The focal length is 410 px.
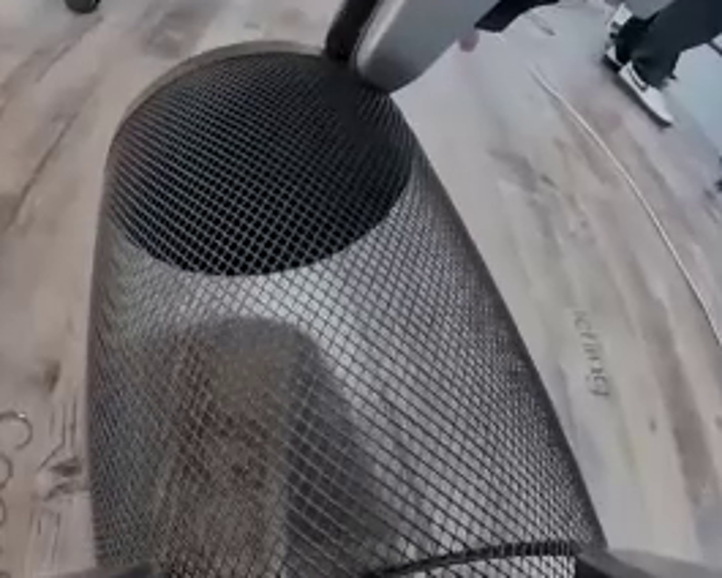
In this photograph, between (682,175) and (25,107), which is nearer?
(25,107)

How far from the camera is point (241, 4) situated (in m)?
0.759

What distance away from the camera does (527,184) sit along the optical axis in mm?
655

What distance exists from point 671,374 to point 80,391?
2.337ft

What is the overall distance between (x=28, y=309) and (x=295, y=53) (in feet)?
0.980

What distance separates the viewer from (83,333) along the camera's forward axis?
0.301 m

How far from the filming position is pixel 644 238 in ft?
2.359

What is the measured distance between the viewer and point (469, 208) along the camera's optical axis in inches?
21.91

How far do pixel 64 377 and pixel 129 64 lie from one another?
483mm

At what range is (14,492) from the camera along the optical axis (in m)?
0.216

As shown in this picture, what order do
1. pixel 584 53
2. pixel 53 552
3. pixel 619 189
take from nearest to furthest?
pixel 53 552 → pixel 619 189 → pixel 584 53

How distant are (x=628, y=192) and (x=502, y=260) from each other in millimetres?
542

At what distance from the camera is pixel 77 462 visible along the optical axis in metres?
0.244

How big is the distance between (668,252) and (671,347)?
29.6cm

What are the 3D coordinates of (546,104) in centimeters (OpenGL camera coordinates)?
(44.4, 46.3, -94.0)

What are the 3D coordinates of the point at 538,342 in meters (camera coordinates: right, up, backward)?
(0.205, -0.058, -0.449)

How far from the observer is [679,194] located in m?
0.986

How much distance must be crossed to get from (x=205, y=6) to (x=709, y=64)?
2.538 meters

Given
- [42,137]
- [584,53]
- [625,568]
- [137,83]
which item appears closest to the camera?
[625,568]

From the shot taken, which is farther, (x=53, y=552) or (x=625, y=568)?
(x=53, y=552)

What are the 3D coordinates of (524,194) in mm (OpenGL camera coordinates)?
(257, 155, -632)

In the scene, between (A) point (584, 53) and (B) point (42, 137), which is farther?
(A) point (584, 53)

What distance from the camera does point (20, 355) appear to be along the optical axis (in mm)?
272
